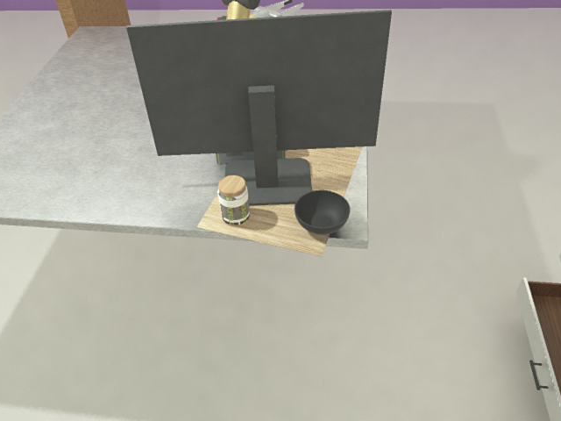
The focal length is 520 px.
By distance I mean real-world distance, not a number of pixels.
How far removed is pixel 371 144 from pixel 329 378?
104.1 cm

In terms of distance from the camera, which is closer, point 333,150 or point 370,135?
point 370,135

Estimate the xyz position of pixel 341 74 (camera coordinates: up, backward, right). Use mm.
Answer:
(288, -1102, 129)

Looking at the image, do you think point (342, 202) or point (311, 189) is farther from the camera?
point (311, 189)

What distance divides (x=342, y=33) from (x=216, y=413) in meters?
1.38

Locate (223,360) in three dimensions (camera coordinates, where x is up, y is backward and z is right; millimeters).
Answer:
(-578, -1984, -219)

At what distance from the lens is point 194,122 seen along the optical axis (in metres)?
1.17

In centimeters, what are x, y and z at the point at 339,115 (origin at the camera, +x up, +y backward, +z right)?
(21.5, -117.2, 13.3)

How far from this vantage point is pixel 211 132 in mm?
1192

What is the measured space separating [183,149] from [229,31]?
31.9 centimetres

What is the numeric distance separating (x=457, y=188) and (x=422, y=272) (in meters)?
0.61

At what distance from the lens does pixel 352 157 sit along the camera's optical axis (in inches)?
54.03

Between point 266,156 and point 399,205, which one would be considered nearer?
point 266,156

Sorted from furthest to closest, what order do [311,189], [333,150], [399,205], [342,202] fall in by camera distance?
[399,205] → [333,150] → [311,189] → [342,202]

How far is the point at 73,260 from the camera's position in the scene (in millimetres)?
2376

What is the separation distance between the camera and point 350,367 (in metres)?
1.95

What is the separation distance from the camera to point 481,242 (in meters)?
2.39

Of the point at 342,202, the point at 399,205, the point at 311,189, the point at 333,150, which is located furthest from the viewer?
the point at 399,205

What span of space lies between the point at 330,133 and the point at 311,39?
239mm

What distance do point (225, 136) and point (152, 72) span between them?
0.22 m

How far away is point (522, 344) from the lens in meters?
2.01

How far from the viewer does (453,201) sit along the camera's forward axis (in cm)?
258.7

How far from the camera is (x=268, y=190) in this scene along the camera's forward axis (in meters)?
1.27
